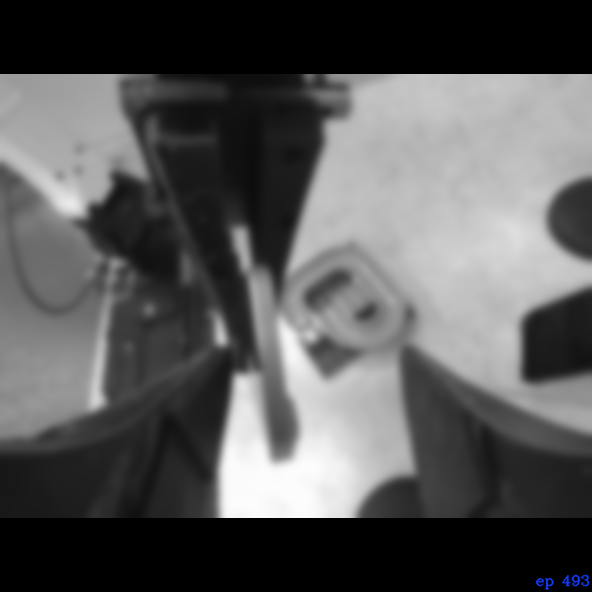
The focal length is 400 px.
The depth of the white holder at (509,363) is 39.5 centimetres.
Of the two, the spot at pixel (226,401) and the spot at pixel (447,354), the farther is the spot at pixel (447,354).
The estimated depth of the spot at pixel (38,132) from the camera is 40.2 centimetres.
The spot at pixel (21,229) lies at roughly 72.1 centimetres from the camera.
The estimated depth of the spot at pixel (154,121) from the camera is 12.7 centimetres.
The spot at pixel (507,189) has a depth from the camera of 48.6 centimetres.
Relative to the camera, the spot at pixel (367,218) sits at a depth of 52.8 centimetres.
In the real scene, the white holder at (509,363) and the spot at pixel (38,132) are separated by 51.9 centimetres, point to point.
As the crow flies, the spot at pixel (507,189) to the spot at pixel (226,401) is 48.4 centimetres.
